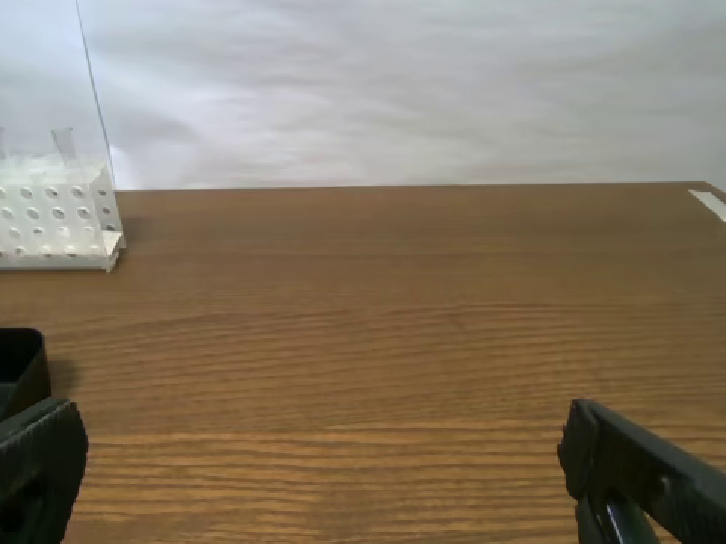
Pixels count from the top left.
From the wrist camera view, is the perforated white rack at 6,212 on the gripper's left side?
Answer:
Yes
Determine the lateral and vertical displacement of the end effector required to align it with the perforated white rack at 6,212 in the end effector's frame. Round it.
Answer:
Left by 28cm and down by 8cm
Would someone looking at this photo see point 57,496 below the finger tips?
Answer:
Yes
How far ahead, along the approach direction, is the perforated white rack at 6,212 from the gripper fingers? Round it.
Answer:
About 33cm
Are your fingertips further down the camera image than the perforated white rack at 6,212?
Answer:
Yes
